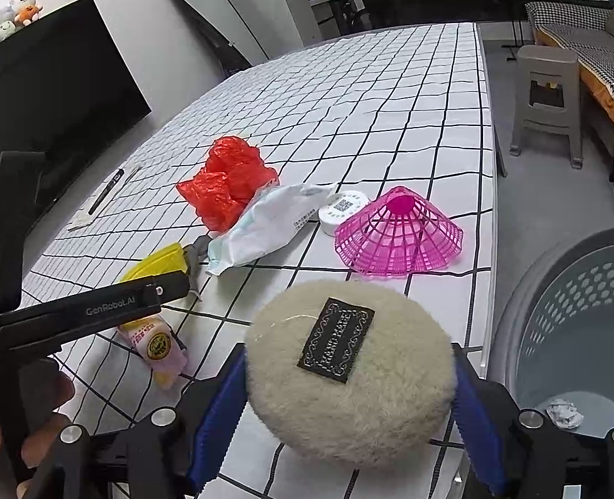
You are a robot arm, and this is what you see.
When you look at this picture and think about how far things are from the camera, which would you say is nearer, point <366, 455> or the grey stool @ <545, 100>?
Point <366, 455>
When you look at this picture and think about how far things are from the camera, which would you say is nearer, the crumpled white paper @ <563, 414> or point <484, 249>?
Point <484, 249>
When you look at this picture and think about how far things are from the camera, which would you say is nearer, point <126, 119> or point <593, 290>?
Point <593, 290>
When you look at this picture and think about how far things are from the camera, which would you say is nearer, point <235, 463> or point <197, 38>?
Point <235, 463>
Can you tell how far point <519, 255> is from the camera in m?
0.990 m
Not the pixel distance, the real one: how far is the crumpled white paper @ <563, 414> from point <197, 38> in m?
2.588 m
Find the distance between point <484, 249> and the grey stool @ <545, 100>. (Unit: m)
1.558 m
